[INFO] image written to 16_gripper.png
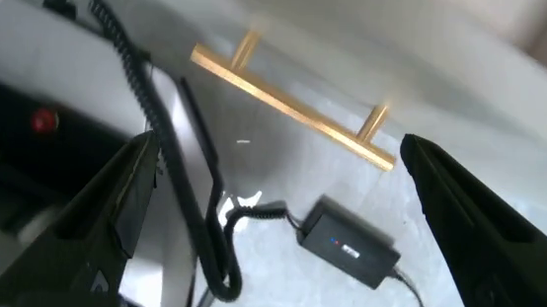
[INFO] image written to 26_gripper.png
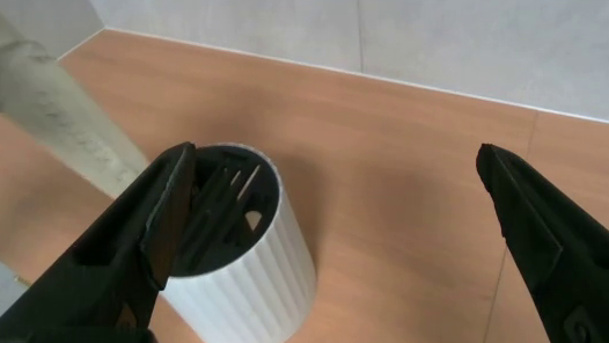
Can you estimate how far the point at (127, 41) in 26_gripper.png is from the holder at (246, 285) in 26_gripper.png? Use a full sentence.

The point at (127, 41) in 26_gripper.png lies at a distance from the holder at (246, 285) in 26_gripper.png of about 87.7 cm.

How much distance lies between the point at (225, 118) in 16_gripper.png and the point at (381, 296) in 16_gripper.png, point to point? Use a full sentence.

As the crow flies, the point at (225, 118) in 16_gripper.png to the point at (381, 296) in 16_gripper.png is 56.6 cm.

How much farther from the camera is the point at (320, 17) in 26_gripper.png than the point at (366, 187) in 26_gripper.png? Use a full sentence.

The point at (320, 17) in 26_gripper.png is more remote from the camera than the point at (366, 187) in 26_gripper.png by 11.8 cm.

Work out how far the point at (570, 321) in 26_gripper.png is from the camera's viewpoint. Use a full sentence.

The distance between the lens and the point at (570, 321) in 26_gripper.png is 7.9 cm.

